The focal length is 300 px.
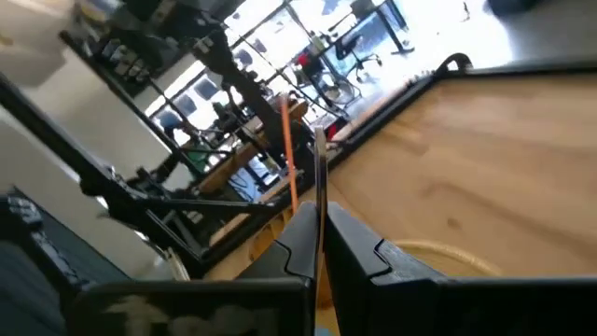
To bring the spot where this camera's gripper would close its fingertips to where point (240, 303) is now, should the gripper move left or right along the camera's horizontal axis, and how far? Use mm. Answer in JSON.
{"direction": "left", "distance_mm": 17}

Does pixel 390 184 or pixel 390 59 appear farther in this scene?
pixel 390 59

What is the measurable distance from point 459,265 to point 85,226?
4.24 metres

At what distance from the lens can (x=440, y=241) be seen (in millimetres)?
353

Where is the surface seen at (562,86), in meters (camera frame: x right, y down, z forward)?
(0.371, -0.111, 0.420)

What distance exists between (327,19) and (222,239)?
395.7 centimetres

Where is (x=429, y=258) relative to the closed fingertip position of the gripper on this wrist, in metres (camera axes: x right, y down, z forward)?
(0.141, 0.085, 0.234)

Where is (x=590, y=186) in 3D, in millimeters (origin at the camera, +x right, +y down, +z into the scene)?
(281, 19, 288)

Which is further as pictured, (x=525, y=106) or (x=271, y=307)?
(x=525, y=106)

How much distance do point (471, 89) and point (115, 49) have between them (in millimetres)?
585

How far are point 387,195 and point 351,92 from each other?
3.59m

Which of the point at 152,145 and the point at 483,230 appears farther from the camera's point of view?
the point at 152,145

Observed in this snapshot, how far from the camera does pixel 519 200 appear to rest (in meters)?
0.33

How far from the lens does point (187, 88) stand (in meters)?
3.88

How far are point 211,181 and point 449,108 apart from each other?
4.529 feet

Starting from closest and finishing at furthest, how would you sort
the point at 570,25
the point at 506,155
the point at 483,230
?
the point at 483,230, the point at 506,155, the point at 570,25

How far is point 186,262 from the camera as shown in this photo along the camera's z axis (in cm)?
69.9

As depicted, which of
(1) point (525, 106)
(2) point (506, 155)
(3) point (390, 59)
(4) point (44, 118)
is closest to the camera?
(2) point (506, 155)

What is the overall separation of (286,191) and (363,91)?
3364mm

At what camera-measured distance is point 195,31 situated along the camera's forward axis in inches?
14.81

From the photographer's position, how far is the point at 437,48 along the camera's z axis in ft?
11.04

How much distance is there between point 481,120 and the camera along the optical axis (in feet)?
1.58

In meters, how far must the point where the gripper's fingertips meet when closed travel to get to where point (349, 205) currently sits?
0.45

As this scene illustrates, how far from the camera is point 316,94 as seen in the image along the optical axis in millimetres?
4091

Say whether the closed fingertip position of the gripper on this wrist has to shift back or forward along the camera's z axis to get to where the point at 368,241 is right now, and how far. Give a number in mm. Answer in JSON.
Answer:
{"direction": "back", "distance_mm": 34}

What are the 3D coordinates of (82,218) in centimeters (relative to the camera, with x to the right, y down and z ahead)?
(-251.5, 62.0, 357.1)

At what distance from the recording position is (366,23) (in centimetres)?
406.6
